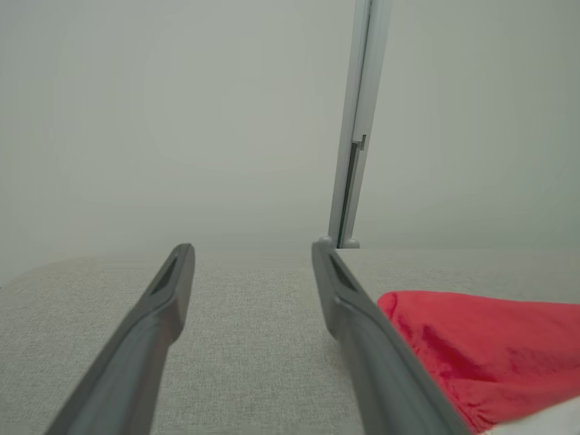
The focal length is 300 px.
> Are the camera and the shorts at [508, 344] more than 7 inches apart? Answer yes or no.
Yes
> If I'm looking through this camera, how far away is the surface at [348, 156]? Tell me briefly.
Around 29.2 inches.
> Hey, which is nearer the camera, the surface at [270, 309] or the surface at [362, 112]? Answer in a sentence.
The nearer one is the surface at [270, 309].
